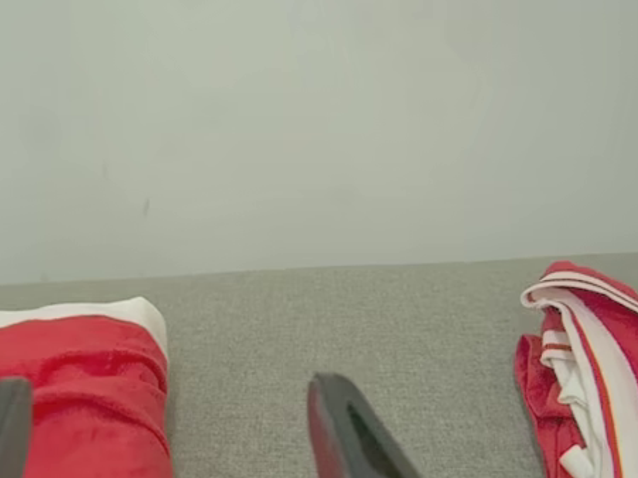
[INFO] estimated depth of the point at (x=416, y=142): 65 cm.
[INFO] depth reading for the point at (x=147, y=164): 65 cm.
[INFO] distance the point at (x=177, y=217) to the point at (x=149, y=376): 40 cm.
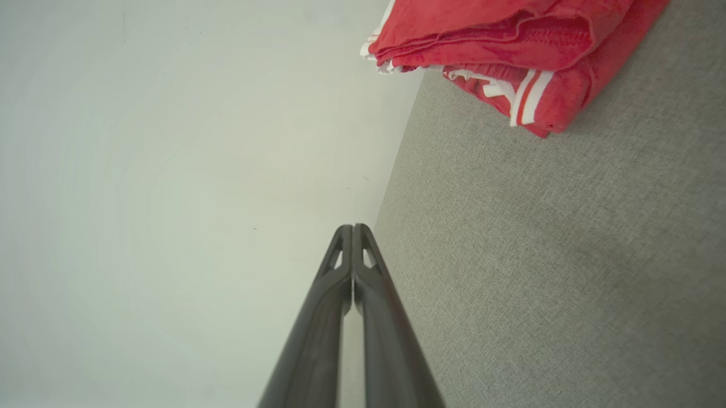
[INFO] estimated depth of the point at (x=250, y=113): 51 cm.
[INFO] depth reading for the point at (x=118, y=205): 53 cm.
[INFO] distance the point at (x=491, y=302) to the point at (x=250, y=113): 51 cm.
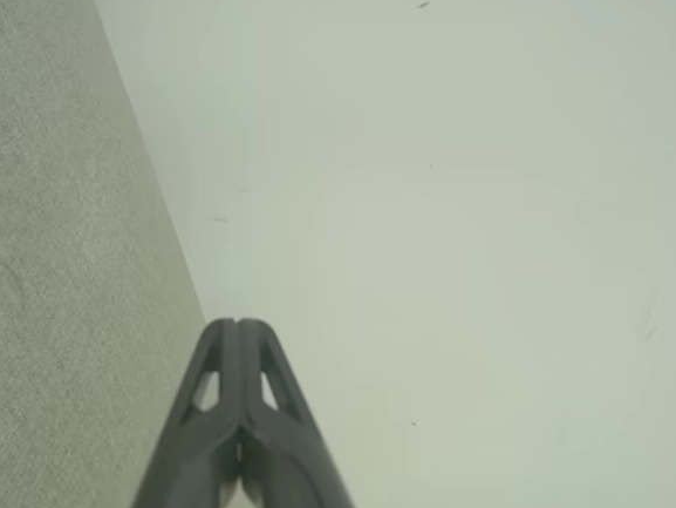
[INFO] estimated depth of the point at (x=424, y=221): 69 cm.
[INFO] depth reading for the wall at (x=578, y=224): 70 cm.
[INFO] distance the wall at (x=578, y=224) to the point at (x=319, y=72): 33 cm.
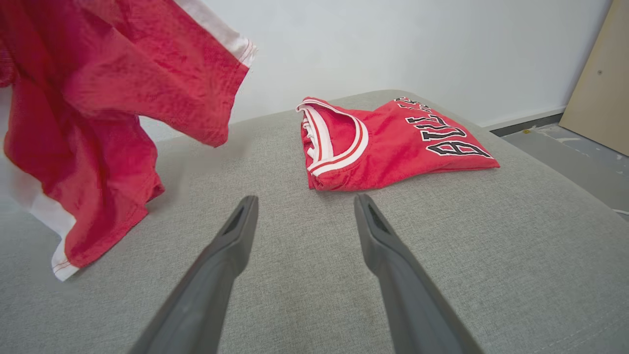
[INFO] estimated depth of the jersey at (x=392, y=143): 27 cm.
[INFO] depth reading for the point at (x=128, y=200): 25 cm.
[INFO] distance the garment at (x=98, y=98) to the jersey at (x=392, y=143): 29 cm.
